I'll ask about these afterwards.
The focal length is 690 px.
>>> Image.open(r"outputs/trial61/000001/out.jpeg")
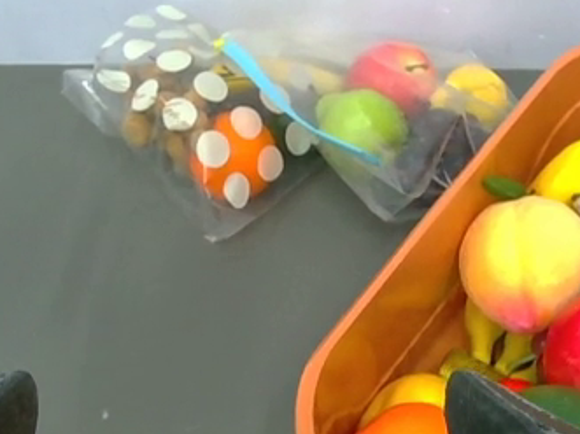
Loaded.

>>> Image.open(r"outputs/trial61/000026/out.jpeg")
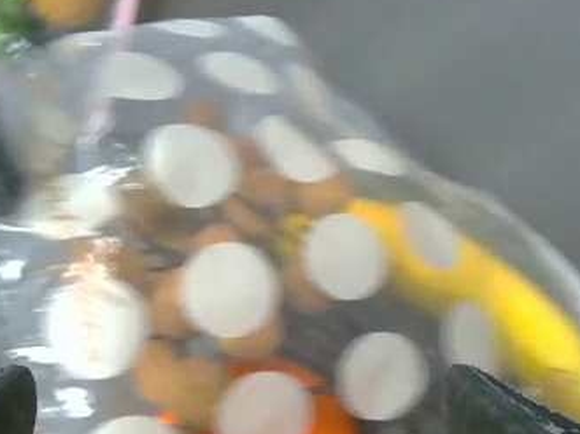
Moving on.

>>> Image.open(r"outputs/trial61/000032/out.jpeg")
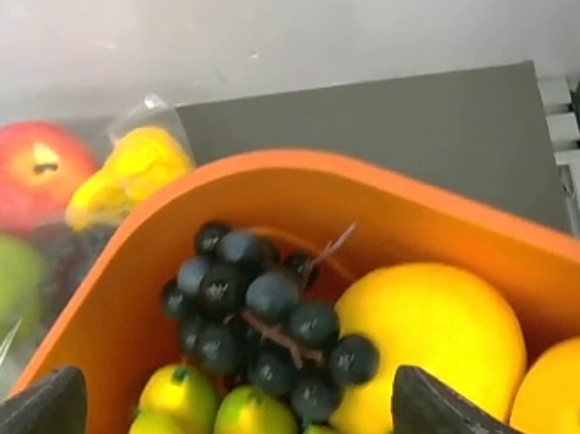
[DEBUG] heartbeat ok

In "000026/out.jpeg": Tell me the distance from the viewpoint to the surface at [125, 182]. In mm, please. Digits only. 201
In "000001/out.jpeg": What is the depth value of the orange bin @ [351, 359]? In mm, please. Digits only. 373
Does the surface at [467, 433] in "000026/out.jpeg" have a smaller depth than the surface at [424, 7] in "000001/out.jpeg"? Yes.
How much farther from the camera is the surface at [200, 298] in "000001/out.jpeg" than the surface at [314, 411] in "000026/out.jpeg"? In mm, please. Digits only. 361
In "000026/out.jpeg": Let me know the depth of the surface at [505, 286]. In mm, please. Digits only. 257
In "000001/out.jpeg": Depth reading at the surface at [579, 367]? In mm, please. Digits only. 344
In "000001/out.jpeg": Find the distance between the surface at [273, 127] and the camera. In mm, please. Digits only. 600
